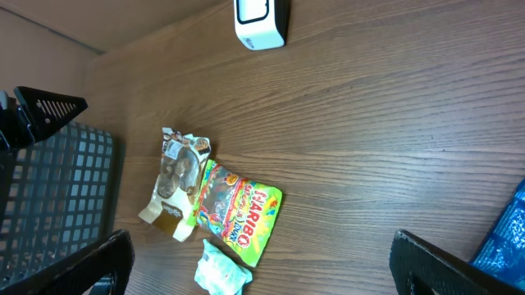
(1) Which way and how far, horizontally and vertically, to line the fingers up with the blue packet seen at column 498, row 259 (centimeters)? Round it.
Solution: right by 25; down by 16
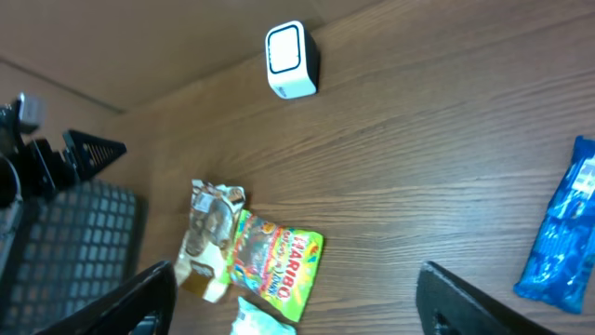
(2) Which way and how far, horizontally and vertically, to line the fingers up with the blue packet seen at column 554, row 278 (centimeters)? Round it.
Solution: right by 28; down by 17
